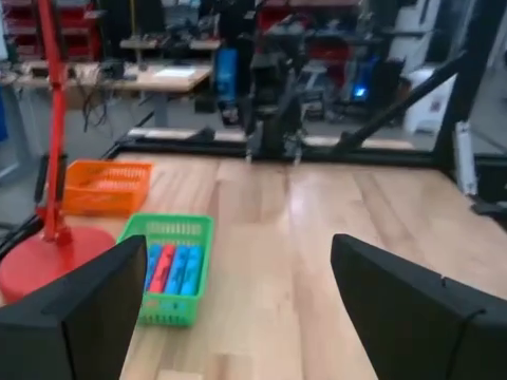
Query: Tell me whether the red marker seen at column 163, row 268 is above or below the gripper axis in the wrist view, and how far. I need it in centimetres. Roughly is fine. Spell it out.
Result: eighteen centimetres down
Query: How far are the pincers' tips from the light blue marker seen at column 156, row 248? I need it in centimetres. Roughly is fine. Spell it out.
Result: thirty-seven centimetres
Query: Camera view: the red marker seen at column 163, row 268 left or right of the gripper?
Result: left
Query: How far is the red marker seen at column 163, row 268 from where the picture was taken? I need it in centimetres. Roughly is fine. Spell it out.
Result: forty-three centimetres
